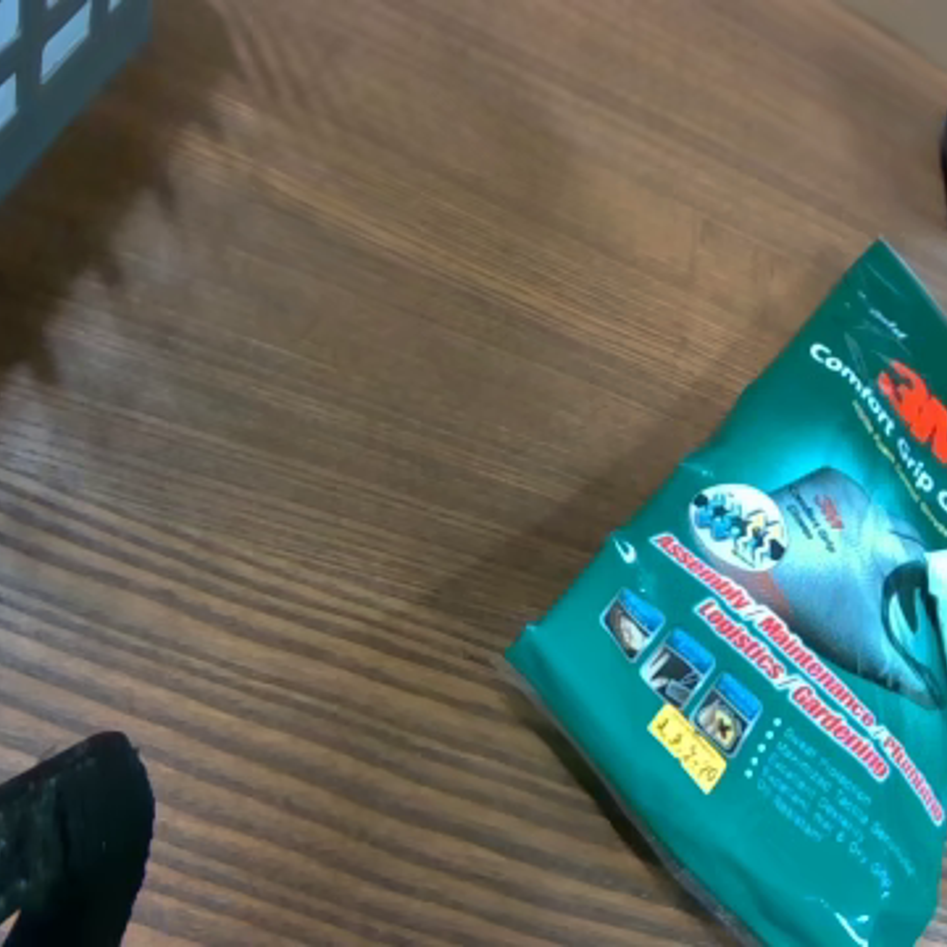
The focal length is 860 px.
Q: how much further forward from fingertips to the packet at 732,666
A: 11.5 cm
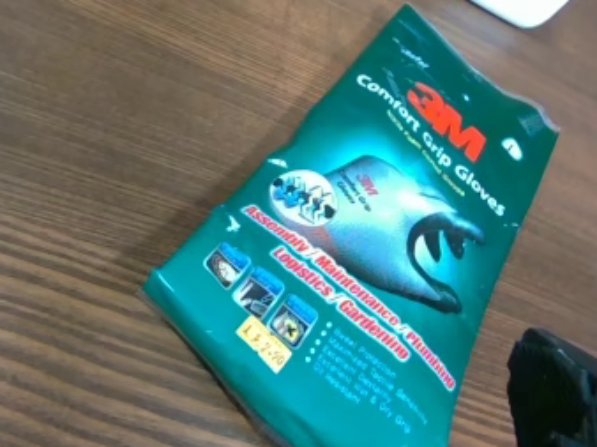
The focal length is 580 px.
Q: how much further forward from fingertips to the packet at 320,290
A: 11.7 cm
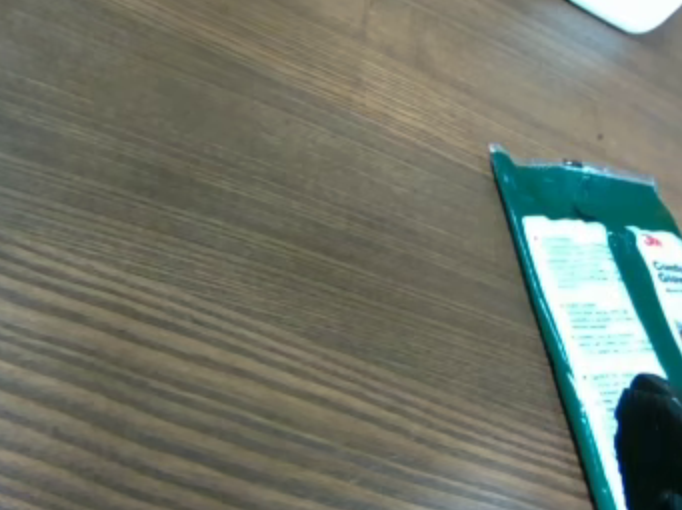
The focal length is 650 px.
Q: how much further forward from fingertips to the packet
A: 20.2 cm
